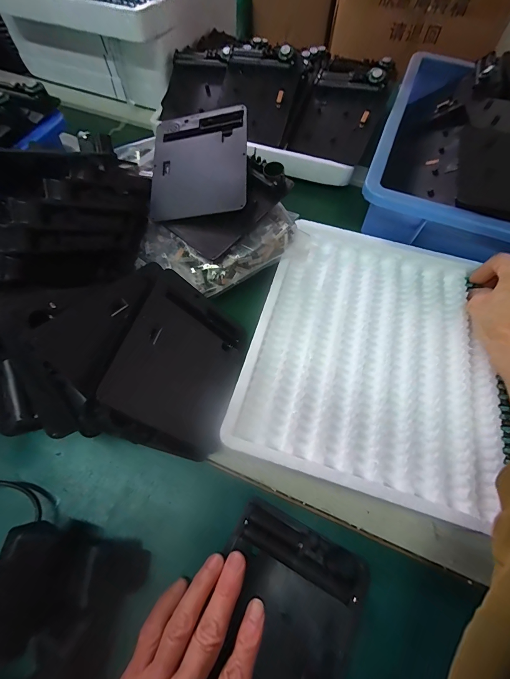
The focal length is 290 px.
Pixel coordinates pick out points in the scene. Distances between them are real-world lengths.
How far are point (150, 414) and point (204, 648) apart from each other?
0.504ft

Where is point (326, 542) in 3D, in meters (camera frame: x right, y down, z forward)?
(0.058, 0.165, 0.239)

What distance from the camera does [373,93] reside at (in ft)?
1.333

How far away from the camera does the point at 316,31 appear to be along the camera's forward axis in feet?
4.474

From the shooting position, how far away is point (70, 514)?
24.7 cm

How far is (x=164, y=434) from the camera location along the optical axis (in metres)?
0.228

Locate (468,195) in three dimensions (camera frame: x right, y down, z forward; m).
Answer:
(0.219, -0.148, 0.302)

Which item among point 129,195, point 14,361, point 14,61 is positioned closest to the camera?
point 14,361

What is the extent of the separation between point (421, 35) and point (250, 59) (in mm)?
1259

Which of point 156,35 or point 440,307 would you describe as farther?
point 156,35

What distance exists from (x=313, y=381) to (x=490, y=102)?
0.458m

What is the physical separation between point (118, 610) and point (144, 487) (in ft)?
0.264

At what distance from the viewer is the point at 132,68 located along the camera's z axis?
19.06 inches

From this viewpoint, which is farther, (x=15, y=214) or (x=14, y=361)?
(x=15, y=214)

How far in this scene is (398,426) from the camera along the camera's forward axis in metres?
0.273

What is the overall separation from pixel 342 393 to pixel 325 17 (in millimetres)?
1842

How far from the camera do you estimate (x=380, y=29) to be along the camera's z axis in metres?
1.185

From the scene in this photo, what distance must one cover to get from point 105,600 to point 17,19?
2.775 ft

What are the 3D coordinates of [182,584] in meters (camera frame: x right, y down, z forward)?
(-0.054, 0.184, 0.221)

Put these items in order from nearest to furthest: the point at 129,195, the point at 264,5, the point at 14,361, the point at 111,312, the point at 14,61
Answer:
the point at 14,361
the point at 111,312
the point at 129,195
the point at 14,61
the point at 264,5

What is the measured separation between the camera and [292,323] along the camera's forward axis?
12.11 inches

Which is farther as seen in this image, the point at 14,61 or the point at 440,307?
the point at 14,61

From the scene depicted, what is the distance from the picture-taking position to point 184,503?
0.253 meters
